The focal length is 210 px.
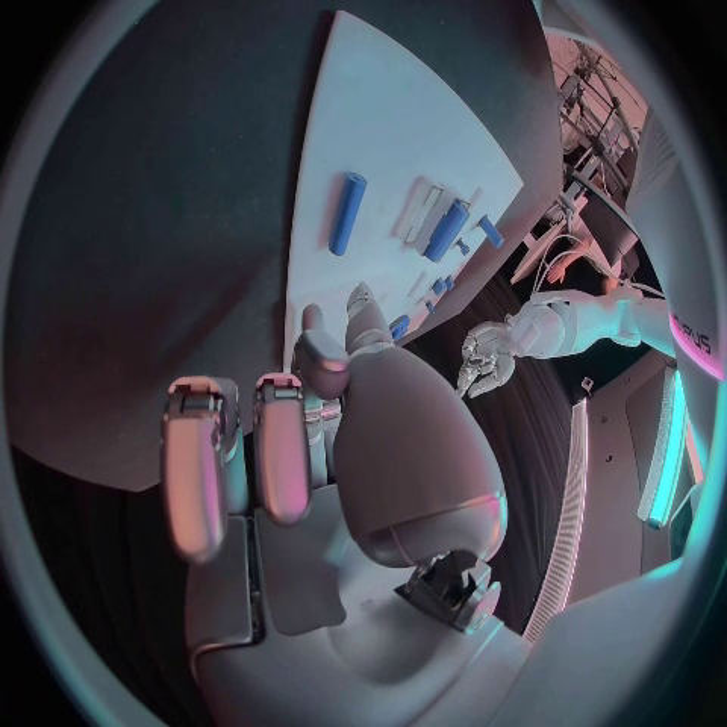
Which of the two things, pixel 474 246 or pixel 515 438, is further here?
pixel 515 438

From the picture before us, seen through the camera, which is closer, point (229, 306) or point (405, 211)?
point (229, 306)

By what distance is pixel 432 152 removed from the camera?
5.00 inches

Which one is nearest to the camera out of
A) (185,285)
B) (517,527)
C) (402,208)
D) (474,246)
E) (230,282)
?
(185,285)

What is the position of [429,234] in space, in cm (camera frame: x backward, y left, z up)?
(-19.1, -7.6, 10.9)

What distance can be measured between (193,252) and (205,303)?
3.7 centimetres

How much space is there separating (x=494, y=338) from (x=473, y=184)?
0.30m

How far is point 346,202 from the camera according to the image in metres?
0.12

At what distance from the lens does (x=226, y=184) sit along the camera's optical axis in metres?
0.08

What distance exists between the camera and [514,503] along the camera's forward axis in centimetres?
94.3

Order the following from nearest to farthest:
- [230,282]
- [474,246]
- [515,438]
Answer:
[230,282] < [474,246] < [515,438]

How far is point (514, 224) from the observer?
0.37m

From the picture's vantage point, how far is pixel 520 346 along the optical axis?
1.105 ft

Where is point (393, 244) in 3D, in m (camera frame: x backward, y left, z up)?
(-0.201, -0.037, 0.101)

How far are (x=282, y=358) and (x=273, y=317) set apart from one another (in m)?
0.07

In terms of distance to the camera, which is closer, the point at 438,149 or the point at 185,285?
the point at 185,285

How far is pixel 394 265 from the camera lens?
0.771 feet

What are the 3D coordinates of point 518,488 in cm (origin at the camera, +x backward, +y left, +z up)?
(-99.1, -105.6, -66.1)

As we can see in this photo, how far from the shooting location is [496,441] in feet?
3.34

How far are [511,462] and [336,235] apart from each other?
1455mm

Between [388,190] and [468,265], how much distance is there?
37.2cm

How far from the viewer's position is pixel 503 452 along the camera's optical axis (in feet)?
3.34

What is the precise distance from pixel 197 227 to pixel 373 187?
121mm
